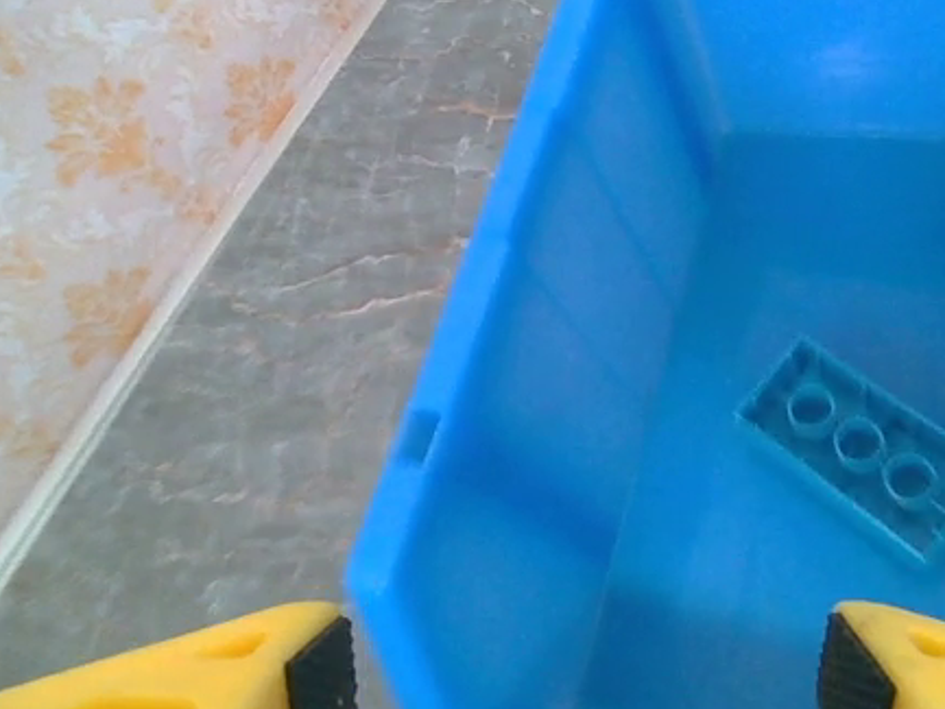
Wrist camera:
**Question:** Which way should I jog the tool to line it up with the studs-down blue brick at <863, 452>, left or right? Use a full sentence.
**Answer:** The studs-down blue brick at <863, 452> lies to the gripper's right.

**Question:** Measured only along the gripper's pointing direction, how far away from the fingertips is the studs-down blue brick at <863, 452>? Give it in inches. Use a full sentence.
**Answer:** Along the gripper's pointing direction, the studs-down blue brick at <863, 452> lies ahead of the fingertips by 4.9 in.

